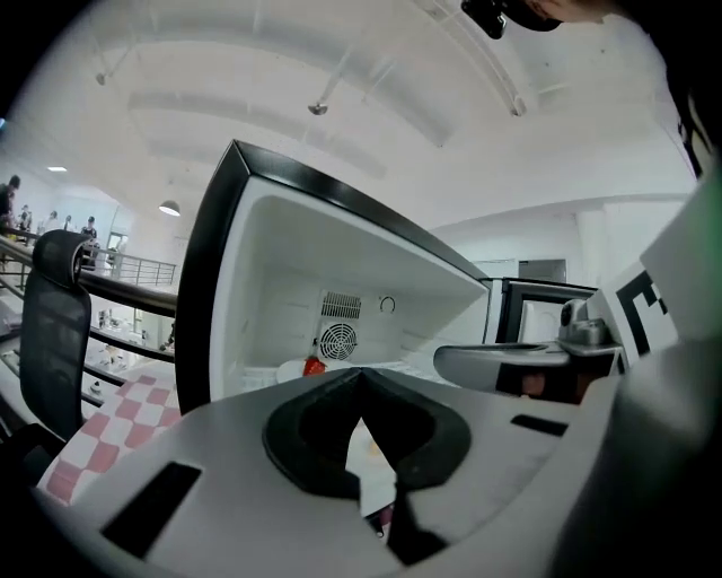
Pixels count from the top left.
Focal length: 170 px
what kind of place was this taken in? It's a bright indoor space with a high white ceiling and railings.
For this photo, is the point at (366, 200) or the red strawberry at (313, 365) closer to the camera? The point at (366, 200).
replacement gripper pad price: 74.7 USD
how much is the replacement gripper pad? 74.7 USD
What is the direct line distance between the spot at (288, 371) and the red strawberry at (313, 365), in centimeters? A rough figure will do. 5 cm.
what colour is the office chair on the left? black
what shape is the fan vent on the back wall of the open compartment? round
